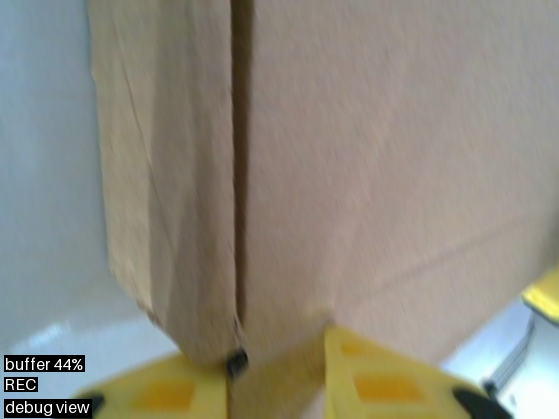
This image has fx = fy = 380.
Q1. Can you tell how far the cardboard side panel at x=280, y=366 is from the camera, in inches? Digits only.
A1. 3.1

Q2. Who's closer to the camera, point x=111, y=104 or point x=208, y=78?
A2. point x=208, y=78

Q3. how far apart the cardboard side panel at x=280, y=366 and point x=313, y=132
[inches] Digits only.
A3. 1.9

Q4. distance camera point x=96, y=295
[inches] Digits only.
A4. 4.0

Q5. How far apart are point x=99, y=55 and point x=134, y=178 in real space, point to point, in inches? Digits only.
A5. 1.1

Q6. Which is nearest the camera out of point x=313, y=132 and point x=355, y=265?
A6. point x=313, y=132

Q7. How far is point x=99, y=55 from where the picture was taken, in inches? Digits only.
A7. 3.2

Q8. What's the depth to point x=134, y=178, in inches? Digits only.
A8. 3.0

